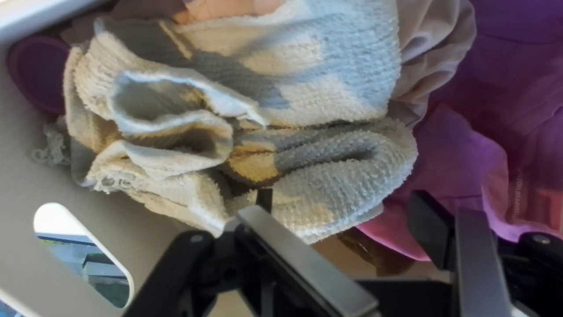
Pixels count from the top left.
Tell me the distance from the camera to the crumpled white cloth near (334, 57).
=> 5.8 in
